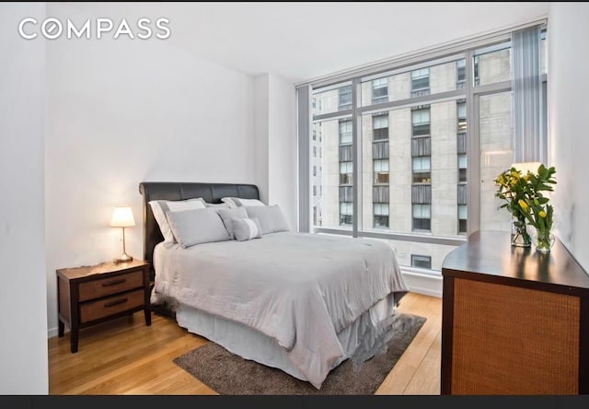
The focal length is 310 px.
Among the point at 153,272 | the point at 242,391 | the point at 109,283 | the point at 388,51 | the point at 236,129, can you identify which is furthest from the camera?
the point at 236,129

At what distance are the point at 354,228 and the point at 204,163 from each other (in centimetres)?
211

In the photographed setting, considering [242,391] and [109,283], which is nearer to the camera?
[242,391]

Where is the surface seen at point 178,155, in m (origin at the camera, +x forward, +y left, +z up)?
(3.45, 1.30, 0.55)

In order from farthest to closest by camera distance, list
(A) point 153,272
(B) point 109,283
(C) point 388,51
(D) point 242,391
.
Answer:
(C) point 388,51
(A) point 153,272
(B) point 109,283
(D) point 242,391

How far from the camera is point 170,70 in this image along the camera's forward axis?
3.37 meters

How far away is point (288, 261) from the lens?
2178 millimetres

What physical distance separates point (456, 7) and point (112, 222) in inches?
138

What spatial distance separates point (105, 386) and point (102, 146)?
1995mm

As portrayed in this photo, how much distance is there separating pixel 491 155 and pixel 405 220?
3.80 feet

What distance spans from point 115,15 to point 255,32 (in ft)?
4.09

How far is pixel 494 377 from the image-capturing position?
1.14 meters

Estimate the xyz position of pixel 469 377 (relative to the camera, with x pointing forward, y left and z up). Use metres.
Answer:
(1.18, -0.67, -0.66)

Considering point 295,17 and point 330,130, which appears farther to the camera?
point 330,130

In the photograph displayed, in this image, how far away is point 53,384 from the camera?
6.03 ft

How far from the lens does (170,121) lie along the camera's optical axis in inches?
133

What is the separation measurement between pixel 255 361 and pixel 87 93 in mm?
2636

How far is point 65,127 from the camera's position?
102 inches

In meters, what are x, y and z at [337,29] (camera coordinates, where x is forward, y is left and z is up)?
(3.04, -0.42, 1.71)

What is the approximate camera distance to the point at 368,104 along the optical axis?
13.3 feet

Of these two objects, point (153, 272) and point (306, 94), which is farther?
point (306, 94)

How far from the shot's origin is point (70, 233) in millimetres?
2627

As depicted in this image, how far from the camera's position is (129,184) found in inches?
118
